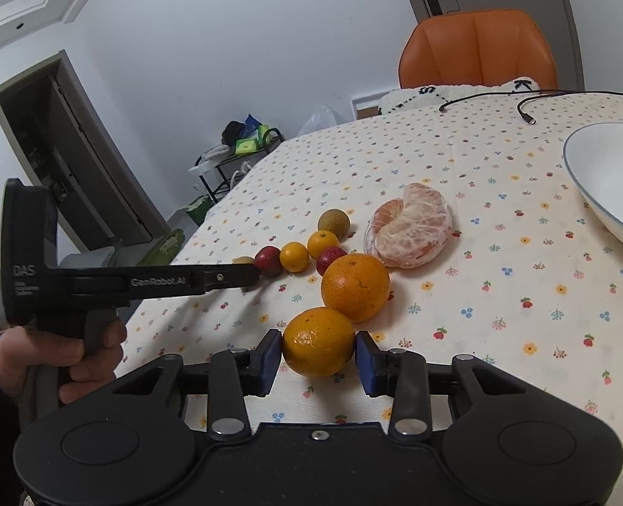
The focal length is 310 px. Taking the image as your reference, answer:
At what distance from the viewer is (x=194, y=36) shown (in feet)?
5.12

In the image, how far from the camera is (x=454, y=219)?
0.23 meters

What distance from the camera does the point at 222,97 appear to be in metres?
1.84

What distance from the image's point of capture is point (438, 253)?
0.21 metres

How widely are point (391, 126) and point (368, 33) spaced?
131.9 cm

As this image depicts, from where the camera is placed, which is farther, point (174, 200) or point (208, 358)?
point (174, 200)

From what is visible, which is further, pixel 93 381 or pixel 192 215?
pixel 192 215

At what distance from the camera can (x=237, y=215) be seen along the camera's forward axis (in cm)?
39.5

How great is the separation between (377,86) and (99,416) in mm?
1803

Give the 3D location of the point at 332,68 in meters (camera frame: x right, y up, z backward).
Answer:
(0.112, 1.034, -1.528)

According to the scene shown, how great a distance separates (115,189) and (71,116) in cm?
86.1

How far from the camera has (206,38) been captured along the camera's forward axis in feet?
5.11

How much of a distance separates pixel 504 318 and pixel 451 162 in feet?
0.66

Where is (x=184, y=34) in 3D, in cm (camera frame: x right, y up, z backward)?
(-84.4, 144.1, -155.8)

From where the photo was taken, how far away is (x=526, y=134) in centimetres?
28.4

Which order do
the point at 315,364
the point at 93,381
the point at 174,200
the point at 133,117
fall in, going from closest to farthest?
the point at 315,364
the point at 93,381
the point at 133,117
the point at 174,200

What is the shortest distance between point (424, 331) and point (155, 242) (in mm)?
2914

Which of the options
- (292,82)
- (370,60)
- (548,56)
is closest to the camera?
(548,56)

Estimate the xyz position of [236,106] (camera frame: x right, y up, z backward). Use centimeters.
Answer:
(-49.9, 97.0, -186.1)

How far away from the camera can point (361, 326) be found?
0.19 meters

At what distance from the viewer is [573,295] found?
134mm

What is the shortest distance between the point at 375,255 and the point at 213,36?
6.622ft

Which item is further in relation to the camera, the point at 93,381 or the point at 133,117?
the point at 133,117
